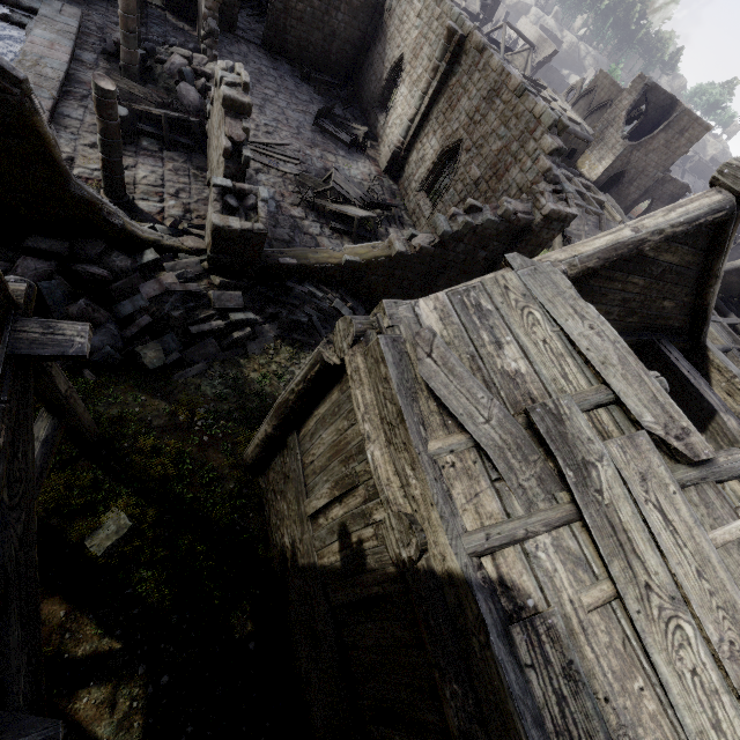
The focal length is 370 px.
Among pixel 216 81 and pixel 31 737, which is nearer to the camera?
pixel 31 737

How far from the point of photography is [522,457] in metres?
3.45

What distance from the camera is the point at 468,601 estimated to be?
2.98 metres

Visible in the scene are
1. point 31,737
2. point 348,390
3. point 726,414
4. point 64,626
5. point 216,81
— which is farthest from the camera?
point 216,81

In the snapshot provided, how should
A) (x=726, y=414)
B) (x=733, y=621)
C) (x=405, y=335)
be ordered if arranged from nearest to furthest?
(x=733, y=621) < (x=405, y=335) < (x=726, y=414)

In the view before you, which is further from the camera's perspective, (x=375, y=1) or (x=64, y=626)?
(x=375, y=1)

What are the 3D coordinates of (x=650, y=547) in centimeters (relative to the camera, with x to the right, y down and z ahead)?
(223, 141, 295)

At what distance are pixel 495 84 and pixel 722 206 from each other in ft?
41.9

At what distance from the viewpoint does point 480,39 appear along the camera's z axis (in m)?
14.7

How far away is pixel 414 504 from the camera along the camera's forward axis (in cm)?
358

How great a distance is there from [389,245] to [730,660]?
12.0 metres

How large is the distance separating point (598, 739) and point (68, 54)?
22.3 m

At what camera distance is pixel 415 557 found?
339cm

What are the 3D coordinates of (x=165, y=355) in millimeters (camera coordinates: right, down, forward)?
(-4938, -350, 8953)

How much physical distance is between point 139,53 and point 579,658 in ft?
74.0

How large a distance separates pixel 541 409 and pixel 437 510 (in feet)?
4.43

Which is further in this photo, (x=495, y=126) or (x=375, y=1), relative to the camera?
(x=375, y=1)

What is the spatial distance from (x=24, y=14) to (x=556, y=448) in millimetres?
24447

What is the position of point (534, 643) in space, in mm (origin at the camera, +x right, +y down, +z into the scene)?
(1242, 2061, 2789)

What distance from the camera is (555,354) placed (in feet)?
13.1

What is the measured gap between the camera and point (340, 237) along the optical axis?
1543cm

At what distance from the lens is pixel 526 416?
358 cm

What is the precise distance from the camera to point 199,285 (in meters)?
9.59
